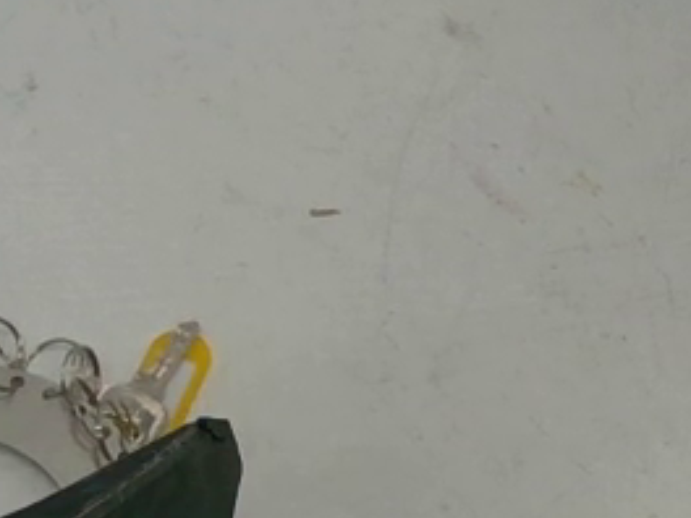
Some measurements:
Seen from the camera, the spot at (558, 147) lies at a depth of 478 millimeters.
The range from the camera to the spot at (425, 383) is 404 millimeters.
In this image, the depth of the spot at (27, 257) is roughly 399 millimeters.
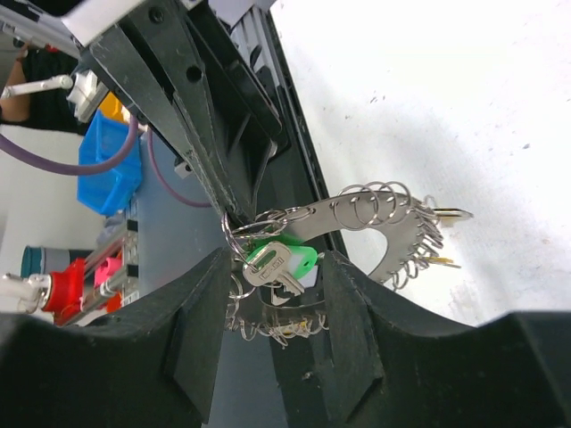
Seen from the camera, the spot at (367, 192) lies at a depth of 169 millimeters.
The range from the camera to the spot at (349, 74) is 517 millimeters.
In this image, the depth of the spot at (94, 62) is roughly 185 millimeters.
